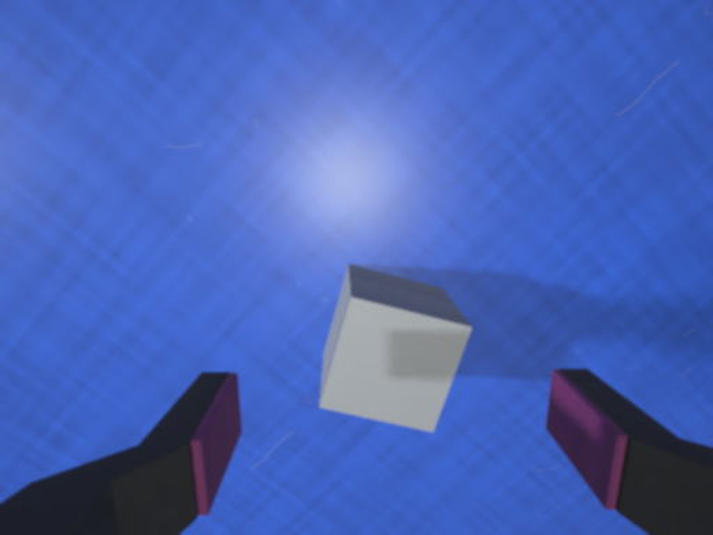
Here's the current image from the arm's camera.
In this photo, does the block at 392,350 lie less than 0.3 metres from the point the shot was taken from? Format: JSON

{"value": true}

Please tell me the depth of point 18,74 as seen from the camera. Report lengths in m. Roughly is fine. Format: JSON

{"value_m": 0.14}

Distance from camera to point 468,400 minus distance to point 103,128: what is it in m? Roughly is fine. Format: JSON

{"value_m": 0.03}

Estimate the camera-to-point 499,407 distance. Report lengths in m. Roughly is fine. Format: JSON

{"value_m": 0.17}

